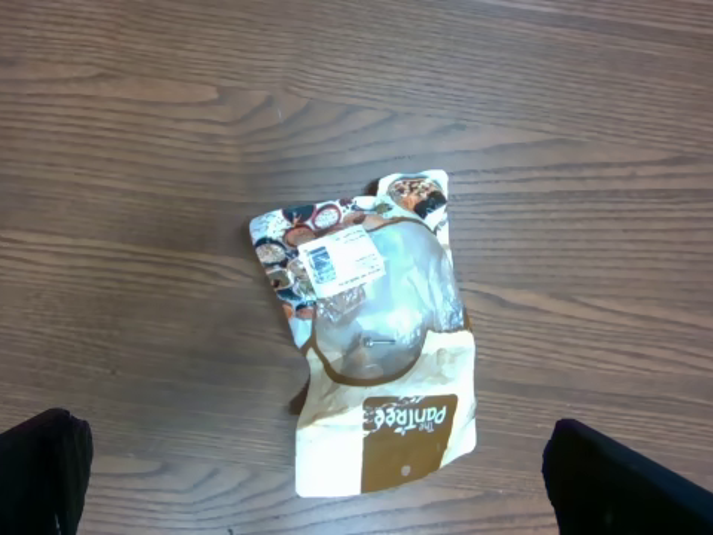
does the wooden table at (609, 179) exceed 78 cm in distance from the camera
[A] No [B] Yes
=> A
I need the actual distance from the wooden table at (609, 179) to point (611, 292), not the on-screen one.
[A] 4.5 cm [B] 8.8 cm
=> B
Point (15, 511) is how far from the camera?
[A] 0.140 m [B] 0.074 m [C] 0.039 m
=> B
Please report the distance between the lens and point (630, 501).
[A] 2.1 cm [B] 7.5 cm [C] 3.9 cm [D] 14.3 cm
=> B
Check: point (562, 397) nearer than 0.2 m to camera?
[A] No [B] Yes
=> A
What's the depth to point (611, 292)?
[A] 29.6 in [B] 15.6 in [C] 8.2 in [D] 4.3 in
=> B
